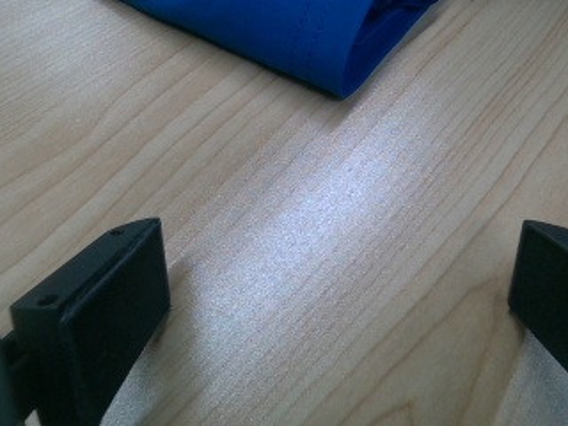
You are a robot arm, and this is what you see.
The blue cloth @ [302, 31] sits twelve centimetres from the camera.
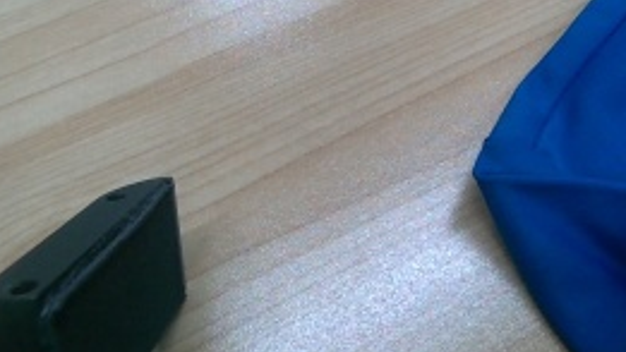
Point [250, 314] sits ten centimetres from the camera.
